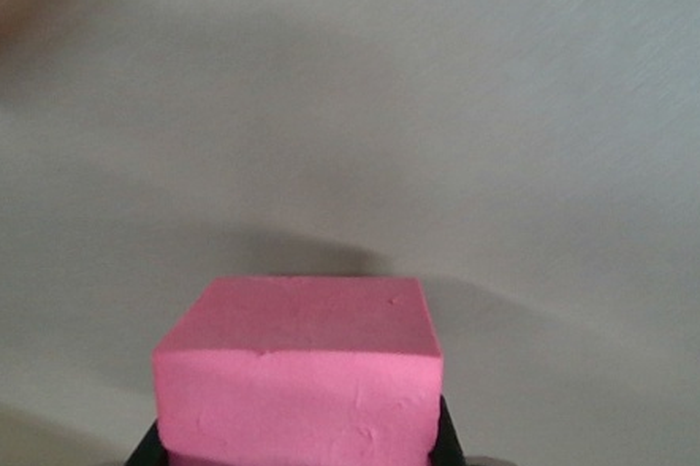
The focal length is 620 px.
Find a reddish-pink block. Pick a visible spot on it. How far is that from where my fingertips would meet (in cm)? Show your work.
Where the fingertips would meet: at (305, 422), depth ≈ 16.4 cm
Reddish-pink block: at (298, 385), depth ≈ 12.2 cm
Forward = object depth - fingertip depth = 12.2 - 16.4 = -4.2 cm
Right of the fingertips ≈ 0.1 cm
Down from the fingertips ≈ -2.3 cm
Straight-line distance = √(forward² + right² + down²) = √((-4.2)² + 0.1² + (-2.3)²) = 4.8 cm
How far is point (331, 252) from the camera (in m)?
0.201
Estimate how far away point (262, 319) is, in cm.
14.1
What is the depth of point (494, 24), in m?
0.181
